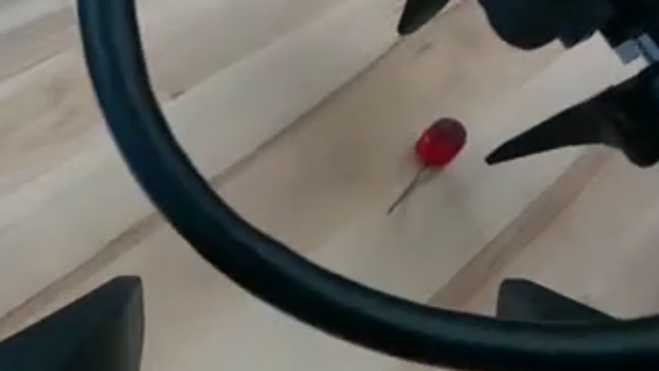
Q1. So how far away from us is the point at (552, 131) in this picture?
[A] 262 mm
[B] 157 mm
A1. A

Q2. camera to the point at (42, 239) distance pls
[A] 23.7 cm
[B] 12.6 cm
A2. A

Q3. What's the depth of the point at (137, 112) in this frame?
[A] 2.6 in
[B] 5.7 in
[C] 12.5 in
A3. A

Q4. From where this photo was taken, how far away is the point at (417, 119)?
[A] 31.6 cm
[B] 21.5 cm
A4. A

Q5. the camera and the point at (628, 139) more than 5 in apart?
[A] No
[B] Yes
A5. B

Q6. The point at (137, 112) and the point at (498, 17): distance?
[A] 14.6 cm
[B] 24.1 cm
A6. A

